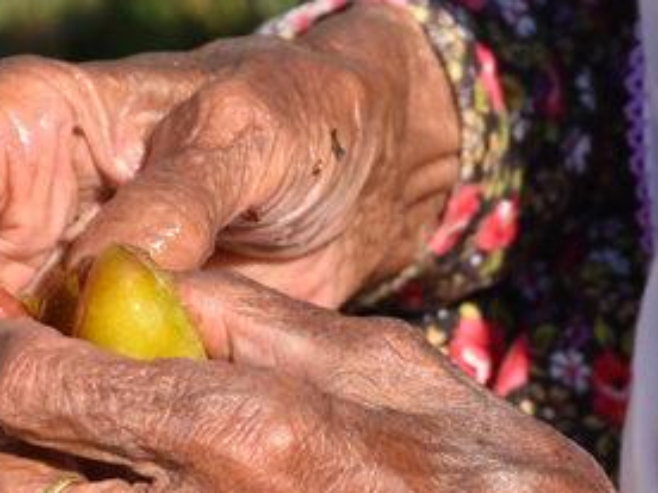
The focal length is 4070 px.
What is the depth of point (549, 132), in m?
1.100
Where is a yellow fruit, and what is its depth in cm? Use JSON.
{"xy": [122, 308], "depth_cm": 85.2}
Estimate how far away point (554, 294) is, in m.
1.118
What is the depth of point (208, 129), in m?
0.972
